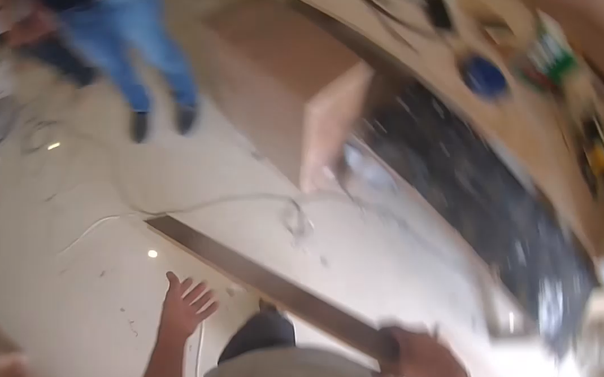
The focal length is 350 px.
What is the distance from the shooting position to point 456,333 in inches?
55.67

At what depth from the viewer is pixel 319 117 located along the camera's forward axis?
98.3cm

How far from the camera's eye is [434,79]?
91.3 cm

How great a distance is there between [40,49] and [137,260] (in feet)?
4.209

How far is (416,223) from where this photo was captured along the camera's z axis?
1.499 metres

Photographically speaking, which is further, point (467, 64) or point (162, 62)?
point (162, 62)

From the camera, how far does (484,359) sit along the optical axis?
136.8cm

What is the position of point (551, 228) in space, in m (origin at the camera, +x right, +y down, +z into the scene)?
(0.985, 0.100, 1.095)

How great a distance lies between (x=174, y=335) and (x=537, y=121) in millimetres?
1095

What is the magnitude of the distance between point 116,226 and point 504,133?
1593mm

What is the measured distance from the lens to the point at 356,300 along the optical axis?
57.07 inches

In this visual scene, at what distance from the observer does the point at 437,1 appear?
0.977m

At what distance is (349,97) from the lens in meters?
1.022

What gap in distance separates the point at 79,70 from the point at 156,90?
1.644 ft

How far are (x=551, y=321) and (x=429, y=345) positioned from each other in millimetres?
978

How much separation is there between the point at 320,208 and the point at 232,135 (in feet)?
1.802

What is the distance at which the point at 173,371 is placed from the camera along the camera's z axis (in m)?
0.471

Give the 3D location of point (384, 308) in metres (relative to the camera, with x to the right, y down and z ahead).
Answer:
(0.376, 0.515, 1.438)

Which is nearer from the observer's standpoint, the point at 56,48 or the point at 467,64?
the point at 467,64

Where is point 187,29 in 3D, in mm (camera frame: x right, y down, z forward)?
(-422, -642, 1208)
